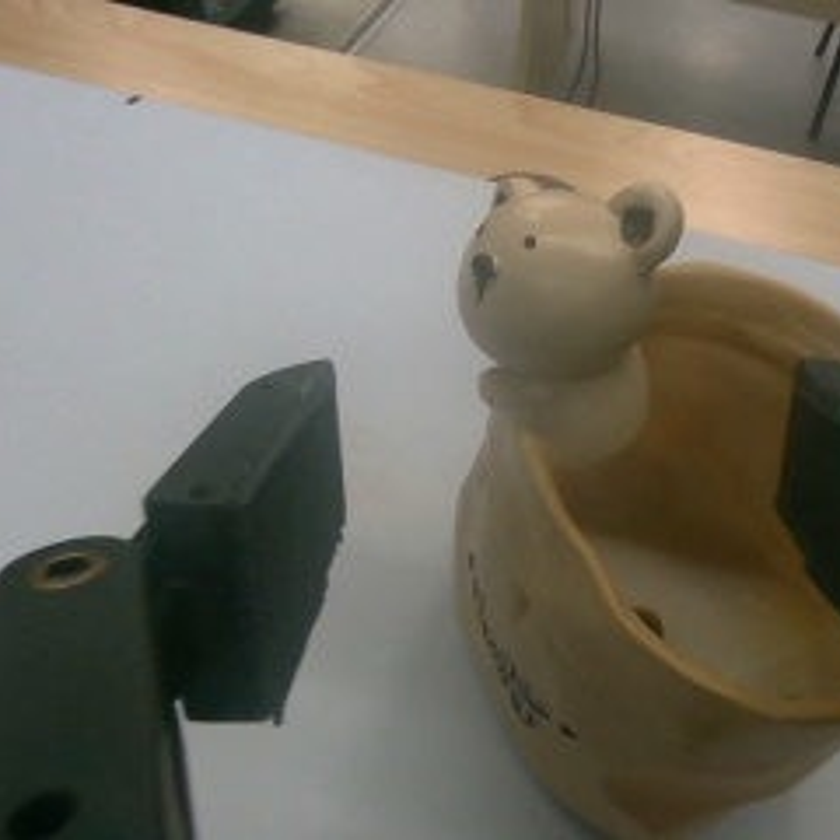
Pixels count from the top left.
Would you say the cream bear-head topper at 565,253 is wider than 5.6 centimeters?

no

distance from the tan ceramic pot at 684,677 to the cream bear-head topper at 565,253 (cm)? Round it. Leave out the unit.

5

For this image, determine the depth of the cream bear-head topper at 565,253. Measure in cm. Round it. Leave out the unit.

9

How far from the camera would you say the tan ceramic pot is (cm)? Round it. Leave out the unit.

9

